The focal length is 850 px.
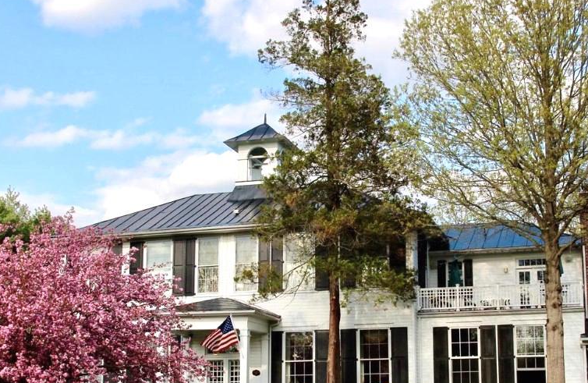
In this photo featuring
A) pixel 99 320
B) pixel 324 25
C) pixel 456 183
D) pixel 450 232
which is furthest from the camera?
pixel 450 232

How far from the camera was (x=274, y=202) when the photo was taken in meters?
25.9

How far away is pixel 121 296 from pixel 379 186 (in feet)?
27.9

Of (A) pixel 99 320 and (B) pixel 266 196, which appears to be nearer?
(A) pixel 99 320

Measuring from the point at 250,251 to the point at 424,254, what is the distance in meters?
5.66

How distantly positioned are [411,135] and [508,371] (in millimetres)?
8489

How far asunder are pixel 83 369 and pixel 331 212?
8564 millimetres

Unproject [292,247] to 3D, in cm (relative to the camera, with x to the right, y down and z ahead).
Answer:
(-6, 176, 2673)

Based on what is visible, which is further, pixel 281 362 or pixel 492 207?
pixel 281 362

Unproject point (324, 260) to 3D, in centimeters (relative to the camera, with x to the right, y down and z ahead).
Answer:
(87, 193, 2390)

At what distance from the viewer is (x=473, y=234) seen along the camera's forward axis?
2877cm

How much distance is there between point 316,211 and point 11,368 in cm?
986

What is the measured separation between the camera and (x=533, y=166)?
19.3 metres

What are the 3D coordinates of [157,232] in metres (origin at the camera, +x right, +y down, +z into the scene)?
(-4.48, 1.36, 28.19)

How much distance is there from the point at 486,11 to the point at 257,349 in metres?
12.7

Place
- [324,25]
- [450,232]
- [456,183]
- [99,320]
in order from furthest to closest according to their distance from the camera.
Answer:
1. [450,232]
2. [324,25]
3. [456,183]
4. [99,320]

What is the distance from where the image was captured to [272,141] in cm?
3023

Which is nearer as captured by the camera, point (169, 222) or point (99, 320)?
point (99, 320)

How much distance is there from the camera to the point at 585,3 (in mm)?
19907

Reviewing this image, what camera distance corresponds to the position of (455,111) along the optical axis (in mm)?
20620

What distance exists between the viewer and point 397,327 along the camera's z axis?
25683mm

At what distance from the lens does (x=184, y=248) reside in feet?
92.2

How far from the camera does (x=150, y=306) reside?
64.4 ft
